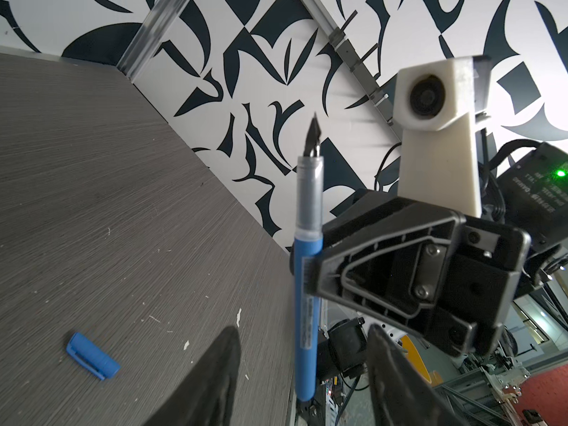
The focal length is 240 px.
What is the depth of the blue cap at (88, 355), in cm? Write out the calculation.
True size ~ 5.7 cm
Edge pixels: (69, 340), (113, 376)
Size in the image = sqrt((113 - 69)**2 + (376 - 340)**2) = 57 px
Distance = focal length * true size / size in the image = 240 * 5.7 / 57 = 24.0 cm
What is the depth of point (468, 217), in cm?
13.0
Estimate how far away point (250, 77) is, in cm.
62.5
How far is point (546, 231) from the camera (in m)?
0.156
